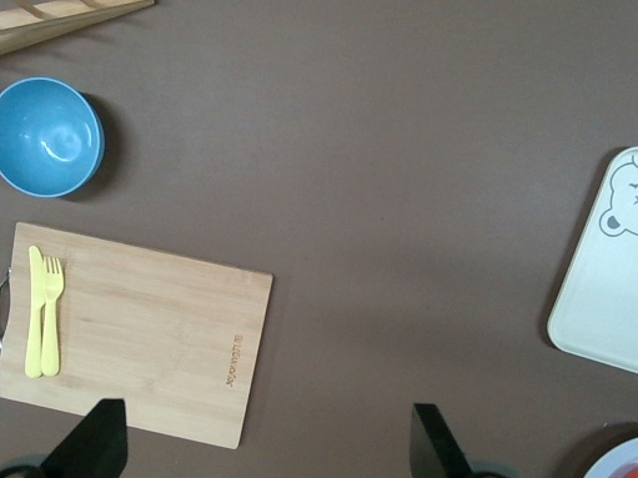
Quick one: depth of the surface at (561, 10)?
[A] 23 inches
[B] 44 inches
A

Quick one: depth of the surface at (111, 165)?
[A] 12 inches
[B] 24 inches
B

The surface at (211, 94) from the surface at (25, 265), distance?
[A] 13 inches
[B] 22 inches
A

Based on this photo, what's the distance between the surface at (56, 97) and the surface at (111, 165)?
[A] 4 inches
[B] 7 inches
A

